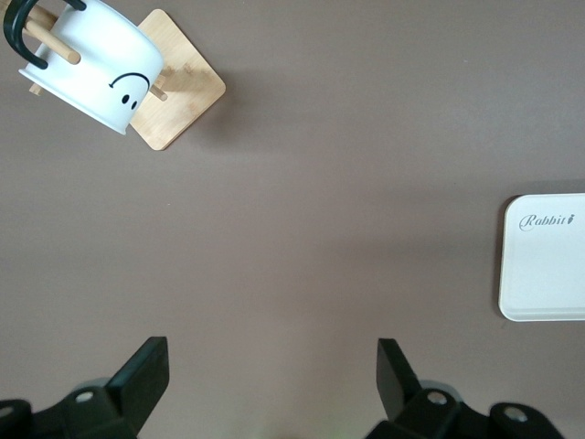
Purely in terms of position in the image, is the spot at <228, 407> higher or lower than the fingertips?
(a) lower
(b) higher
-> (a)
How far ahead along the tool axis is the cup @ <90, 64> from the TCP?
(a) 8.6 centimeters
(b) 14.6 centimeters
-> (b)
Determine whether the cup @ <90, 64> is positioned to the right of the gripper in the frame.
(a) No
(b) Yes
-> (a)
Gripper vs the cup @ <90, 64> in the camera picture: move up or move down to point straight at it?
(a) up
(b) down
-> (a)
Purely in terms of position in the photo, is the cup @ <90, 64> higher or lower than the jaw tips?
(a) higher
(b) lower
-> (a)
